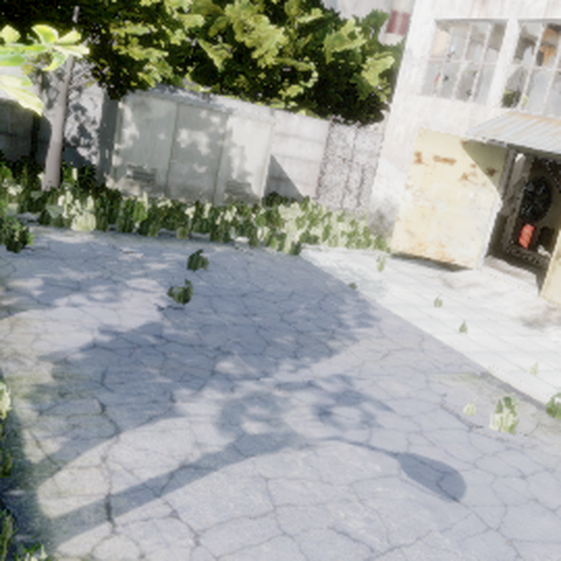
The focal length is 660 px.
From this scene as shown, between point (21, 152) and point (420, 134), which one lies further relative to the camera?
point (21, 152)

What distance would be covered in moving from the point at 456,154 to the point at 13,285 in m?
13.3

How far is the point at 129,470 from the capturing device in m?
7.16

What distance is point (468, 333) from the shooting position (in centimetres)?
1480

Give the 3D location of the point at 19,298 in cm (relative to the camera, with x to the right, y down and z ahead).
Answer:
(-422, 32, 1162)

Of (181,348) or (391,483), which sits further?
(181,348)

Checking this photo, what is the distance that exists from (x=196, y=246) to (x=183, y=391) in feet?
29.5

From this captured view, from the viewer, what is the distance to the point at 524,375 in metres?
12.7

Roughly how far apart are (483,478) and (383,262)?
11.5 m

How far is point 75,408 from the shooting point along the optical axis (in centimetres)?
828

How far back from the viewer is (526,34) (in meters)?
22.8

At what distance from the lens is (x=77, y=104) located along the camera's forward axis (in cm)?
2488

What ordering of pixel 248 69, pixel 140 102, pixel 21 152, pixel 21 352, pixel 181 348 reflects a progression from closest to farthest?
pixel 21 352, pixel 181 348, pixel 140 102, pixel 21 152, pixel 248 69

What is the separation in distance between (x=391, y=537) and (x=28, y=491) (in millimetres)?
3583

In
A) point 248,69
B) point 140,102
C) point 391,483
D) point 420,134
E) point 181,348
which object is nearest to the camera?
point 391,483

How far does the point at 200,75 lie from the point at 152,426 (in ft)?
77.2

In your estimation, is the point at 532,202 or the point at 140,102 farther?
the point at 532,202

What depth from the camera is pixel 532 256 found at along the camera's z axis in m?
26.5

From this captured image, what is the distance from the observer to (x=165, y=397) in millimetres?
8953

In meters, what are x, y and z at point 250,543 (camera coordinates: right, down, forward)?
(-0.25, 2.50, 6.28)

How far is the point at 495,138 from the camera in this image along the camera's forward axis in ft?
59.9

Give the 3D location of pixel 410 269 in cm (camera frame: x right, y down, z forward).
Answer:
(420, -34, 2073)

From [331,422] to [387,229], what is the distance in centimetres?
1671
